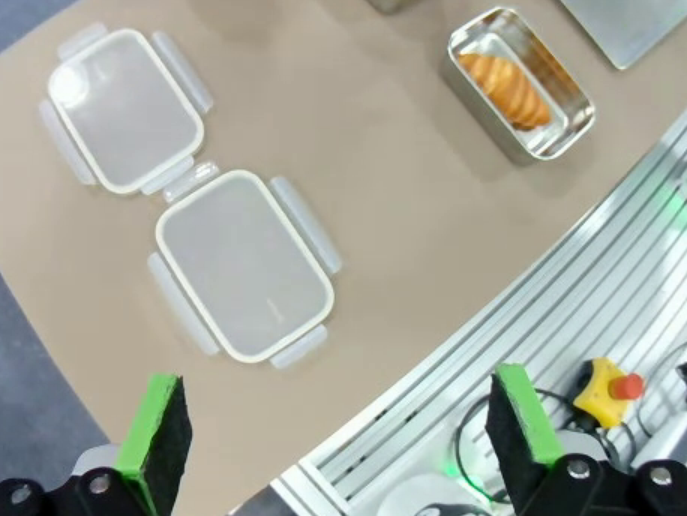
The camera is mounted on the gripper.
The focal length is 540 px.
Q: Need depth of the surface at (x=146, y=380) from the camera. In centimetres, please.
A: 53.4 cm.
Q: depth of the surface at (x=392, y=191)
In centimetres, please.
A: 60.4 cm.
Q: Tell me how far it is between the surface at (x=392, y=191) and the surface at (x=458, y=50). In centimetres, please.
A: 19.9 cm.
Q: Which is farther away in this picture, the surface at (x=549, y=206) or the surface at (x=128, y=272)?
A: The surface at (x=549, y=206).
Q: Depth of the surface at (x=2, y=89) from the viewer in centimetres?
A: 54.3 cm.
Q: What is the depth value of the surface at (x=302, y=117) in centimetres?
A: 59.9 cm.
